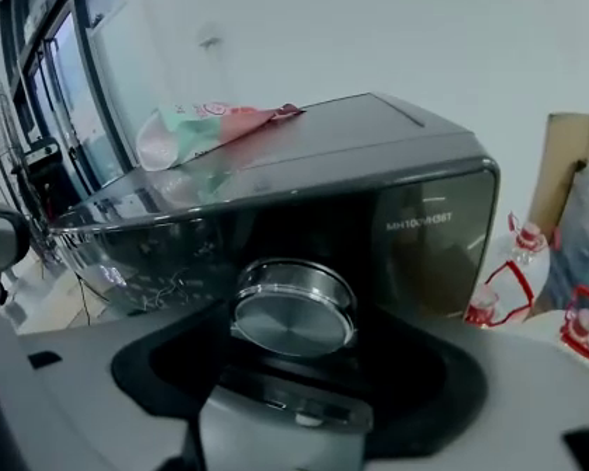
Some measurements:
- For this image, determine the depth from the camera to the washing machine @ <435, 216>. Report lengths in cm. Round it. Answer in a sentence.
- Relative to the camera, the washing machine @ <435, 216> sits at a depth of 8 centimeters.
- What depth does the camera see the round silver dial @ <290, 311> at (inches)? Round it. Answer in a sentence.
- The camera sees the round silver dial @ <290, 311> at a depth of 4 inches.
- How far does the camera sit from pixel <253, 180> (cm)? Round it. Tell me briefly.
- Pixel <253, 180> is at a depth of 12 centimeters.
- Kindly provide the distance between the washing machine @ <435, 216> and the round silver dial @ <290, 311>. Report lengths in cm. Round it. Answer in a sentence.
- The washing machine @ <435, 216> and the round silver dial @ <290, 311> sit about 7 centimeters from each other.
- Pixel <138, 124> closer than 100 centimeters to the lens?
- No.
